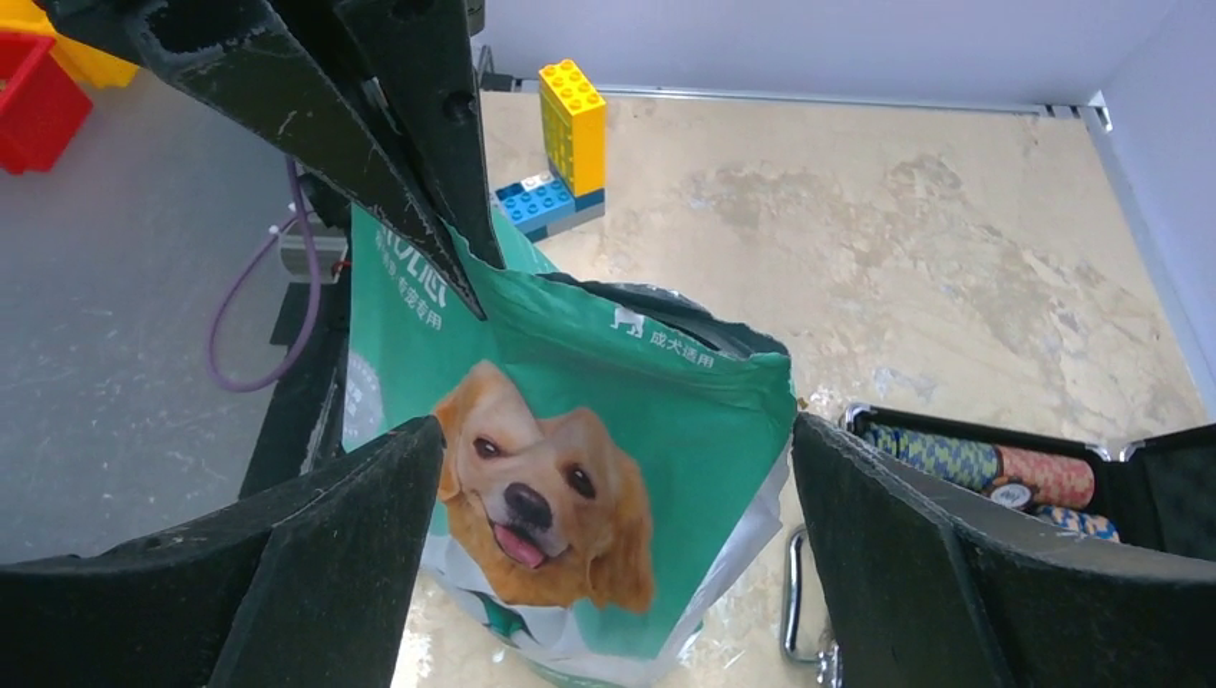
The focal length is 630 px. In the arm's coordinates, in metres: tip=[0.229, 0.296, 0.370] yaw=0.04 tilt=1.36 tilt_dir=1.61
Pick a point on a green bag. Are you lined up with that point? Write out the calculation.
Green bag: at (614, 414)
Where the gripper would land if lowered vertically: (607, 543)
Error right in the image ~ 0.001 m
Error up in the image ~ 0.027 m
Image right, in the arm's axes = (cos(yaw), sin(yaw)) = (cos(0.04), sin(0.04)) = (0.999, 0.040)
Image up, in the arm's axes = (-sin(yaw), cos(yaw)) = (-0.040, 0.999)
Move = error right * image right + error up * image up = 0.001 * (0.999, 0.040) + 0.027 * (-0.040, 0.999) = (0.000, 0.027) m
Target = tip + move = (0.229, 0.296) + (0.000, 0.027) = (0.229, 0.323) m
Length of the move = sqrt(0.000**2 + 0.027**2) = 0.027 m
Lined up (within 0.02 m)? 0.027 >= 0.02, so no
